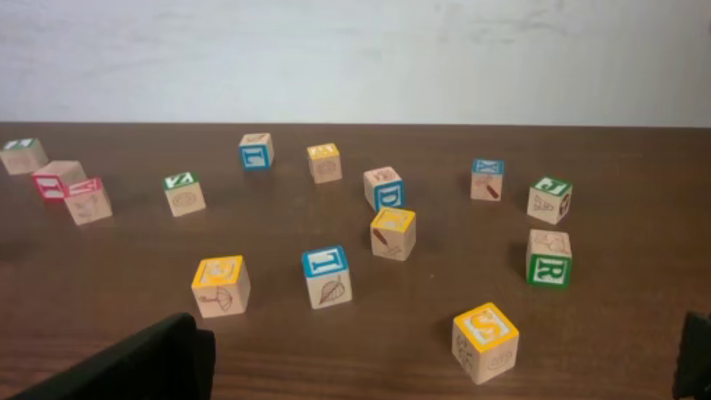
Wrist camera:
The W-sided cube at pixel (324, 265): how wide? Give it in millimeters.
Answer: 30 millimeters
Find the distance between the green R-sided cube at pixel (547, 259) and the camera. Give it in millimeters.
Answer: 335 millimeters
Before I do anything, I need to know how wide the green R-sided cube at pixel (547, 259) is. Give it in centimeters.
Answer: 3.3 centimeters
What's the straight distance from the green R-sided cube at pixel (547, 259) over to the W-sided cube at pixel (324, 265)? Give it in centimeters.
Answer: 16.3 centimeters
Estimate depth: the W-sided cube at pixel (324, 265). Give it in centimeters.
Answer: 32.2 centimeters
